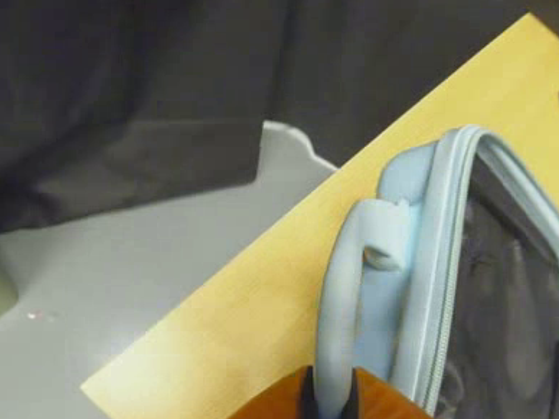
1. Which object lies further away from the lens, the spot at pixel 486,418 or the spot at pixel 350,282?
spot at pixel 486,418
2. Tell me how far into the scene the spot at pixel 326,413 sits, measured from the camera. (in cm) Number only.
11.9
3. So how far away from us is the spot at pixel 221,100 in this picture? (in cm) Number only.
87.4
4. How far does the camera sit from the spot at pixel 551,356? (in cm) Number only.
28.3
